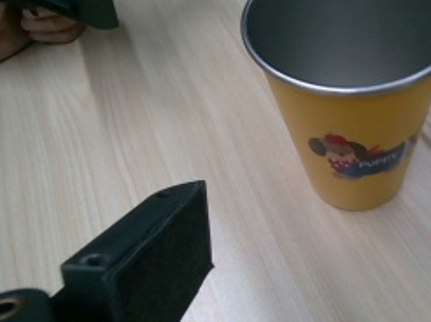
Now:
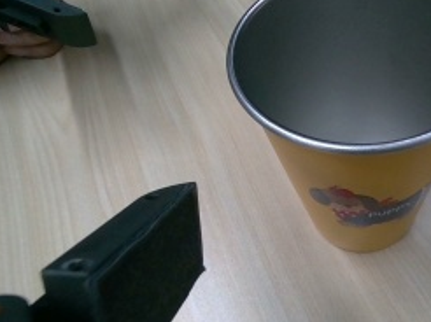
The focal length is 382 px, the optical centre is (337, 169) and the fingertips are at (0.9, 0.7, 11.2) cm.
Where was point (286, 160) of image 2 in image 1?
[288, 111]
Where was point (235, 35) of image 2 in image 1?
[249, 4]
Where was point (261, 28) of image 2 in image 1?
out of view
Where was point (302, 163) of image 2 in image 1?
[302, 111]
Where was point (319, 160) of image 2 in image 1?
[317, 104]
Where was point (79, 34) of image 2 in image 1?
[104, 16]
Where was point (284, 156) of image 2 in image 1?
[287, 107]
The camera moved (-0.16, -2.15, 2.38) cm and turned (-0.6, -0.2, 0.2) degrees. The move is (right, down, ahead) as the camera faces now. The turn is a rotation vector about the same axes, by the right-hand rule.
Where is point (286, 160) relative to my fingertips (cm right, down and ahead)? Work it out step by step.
Match in image 1: (288, 111)
Lens distortion: small
With the camera's turn undone = (288, 111) rotated by (0.6, 0.2, -0.2) degrees = (289, 107)
Parallax in y = 107 - 160 = -53 px
Pixels from centre = 107 - 169 = -62 px
Depth = (focal length * move down - pixels from centre * move ahead) / parallax = (382 * (-2.15) - (-62) * 2.38) / (-53) = (-821.3 - (-147.56)) / (-53) = -673.74 / (-53) = 12.7 cm
Right of the camera = (x - centre x) * depth / focal length = (286 - 337) * 12.7 / 382 = -1.7 cm
Down from the camera = (y - centre y) * depth / focal length = (160 - 169) * 12.7 / 382 = -0.3 cm
From the fingertips = (right, down, depth) - fingertips = (-1.7, -0.3, 12.7) - (0.9, 0.7, 11.2) = (-2.6, -1.0, 1.5) cm
Between the fingers? no
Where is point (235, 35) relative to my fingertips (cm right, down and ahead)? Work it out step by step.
Match in image 1: (249, 4)
Lens distortion: small
With the camera's turn undone = (249, 4) rotated by (0.6, 0.2, -0.2) degrees = (249, 0)
Parallax in y = 0 - 35 = -35 px
Pixels from centre = 0 - 169 = -169 px
Depth = (focal length * move down - pixels from centre * move ahead) / parallax = (382 * (-2.15) - (-169) * 2.38) / (-35) = (-821.3 - (-402.22)) / (-35) = -419.08 / (-35) = 12.0 cm
Right of the camera = (x - centre x) * depth / focal length = (235 - 337) * 12.0 / 382 = -3.2 cm
Down from the camera = (y - centre y) * depth / focal length = (35 - 169) * 12.0 / 382 = -4.2 cm
From the fingertips = (right, down, depth) - fingertips = (-3.2, -4.2, 12.0) - (0.9, 0.7, 11.2) = (-4.1, -4.9, 0.8) cm
Between the fingers? no
